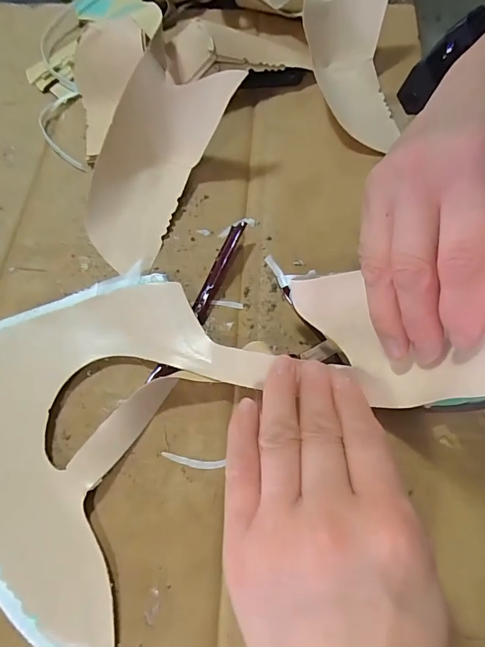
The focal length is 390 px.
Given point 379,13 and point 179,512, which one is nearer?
point 179,512

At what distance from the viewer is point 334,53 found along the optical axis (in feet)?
1.059

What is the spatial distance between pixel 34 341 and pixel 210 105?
19.6cm

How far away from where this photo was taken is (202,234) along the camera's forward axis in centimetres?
27.6

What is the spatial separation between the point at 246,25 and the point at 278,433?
38.0cm

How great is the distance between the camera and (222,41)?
304mm

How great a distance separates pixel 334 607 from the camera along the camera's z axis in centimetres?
12.4

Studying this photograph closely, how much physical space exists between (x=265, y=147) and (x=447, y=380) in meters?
0.224

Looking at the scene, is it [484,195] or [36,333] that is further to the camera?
[36,333]

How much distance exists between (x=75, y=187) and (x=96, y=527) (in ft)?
0.751

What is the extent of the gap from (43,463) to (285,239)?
0.653 ft

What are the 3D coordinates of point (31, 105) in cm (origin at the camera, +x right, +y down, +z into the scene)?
(-17.5, -18.0, 32.6)

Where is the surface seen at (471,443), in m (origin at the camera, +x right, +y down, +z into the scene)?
(0.119, 0.062, 0.204)

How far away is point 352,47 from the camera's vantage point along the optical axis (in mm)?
321

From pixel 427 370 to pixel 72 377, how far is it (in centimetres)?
19.4

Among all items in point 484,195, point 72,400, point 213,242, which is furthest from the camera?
point 213,242

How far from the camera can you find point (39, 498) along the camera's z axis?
200mm

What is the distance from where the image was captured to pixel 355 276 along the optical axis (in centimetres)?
20.2

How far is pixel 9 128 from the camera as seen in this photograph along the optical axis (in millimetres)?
314

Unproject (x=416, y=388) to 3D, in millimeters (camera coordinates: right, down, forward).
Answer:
(84, 31, 190)

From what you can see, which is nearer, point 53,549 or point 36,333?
point 53,549

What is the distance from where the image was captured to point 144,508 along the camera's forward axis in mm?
203

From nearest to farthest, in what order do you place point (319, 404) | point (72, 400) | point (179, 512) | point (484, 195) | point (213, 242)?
1. point (484, 195)
2. point (319, 404)
3. point (179, 512)
4. point (72, 400)
5. point (213, 242)
